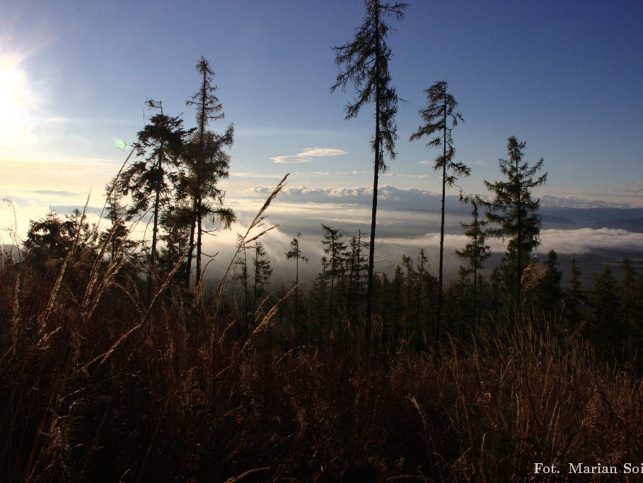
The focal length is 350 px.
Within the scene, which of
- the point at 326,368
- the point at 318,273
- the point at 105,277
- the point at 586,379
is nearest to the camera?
the point at 105,277

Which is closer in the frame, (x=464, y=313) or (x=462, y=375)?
(x=462, y=375)

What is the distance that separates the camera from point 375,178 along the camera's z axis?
12756 mm

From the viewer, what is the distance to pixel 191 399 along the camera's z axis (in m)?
2.05

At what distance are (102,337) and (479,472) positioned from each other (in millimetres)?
2644

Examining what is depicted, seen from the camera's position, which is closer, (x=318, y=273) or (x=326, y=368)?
(x=326, y=368)

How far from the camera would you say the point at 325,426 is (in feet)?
7.65

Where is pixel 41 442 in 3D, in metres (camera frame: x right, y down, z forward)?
(-1.34, 0.97, 1.72)

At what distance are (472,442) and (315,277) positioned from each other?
38092mm

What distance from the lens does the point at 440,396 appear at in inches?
118

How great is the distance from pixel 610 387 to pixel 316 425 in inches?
111

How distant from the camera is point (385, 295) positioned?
43459 mm

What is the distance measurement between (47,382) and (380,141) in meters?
12.1

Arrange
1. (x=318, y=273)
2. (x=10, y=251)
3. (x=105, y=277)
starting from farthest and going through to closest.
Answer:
(x=318, y=273) → (x=10, y=251) → (x=105, y=277)

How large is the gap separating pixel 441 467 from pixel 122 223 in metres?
2.61

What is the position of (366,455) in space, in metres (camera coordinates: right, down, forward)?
(0.31, 1.49, 2.46)

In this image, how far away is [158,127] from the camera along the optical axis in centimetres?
1690

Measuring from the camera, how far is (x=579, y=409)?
2.25m

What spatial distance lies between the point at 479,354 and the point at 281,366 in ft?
7.06

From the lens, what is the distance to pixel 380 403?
10.3 feet

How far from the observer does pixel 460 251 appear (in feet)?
79.9

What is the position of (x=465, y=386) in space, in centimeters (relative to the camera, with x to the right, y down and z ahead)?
(133, 133, 322)

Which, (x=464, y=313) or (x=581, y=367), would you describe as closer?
(x=581, y=367)
